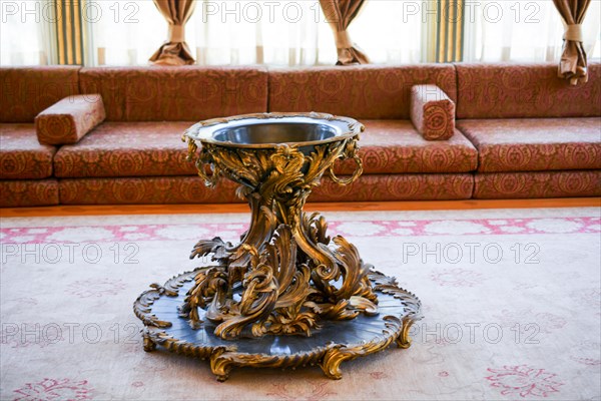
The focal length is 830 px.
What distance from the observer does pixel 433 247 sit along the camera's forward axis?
443 centimetres

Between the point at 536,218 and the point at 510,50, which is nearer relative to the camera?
the point at 536,218

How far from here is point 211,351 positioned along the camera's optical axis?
2.96m

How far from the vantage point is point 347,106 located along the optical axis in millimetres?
5852

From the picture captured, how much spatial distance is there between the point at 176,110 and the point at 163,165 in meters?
0.82

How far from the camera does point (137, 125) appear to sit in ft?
18.7

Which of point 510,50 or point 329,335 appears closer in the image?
point 329,335

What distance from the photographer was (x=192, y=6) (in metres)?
6.27

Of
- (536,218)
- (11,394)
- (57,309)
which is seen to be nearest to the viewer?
(11,394)

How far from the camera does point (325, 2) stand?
6.29m

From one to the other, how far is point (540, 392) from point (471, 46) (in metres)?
4.27

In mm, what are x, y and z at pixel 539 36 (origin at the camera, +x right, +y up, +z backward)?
(1899, 1302, -6566)

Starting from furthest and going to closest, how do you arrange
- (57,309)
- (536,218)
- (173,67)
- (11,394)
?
(173,67)
(536,218)
(57,309)
(11,394)

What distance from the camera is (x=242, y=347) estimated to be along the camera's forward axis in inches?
118

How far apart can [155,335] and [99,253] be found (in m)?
1.41

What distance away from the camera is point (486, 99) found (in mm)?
5910

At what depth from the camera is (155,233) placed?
15.4 ft

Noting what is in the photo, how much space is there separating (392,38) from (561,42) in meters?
1.34

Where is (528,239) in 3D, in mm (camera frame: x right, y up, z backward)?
(1252, -212, -4539)

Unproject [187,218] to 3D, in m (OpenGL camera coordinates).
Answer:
(-0.68, -0.11, -4.98)

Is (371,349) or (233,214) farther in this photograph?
(233,214)

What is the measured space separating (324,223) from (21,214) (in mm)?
2540

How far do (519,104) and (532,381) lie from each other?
133 inches
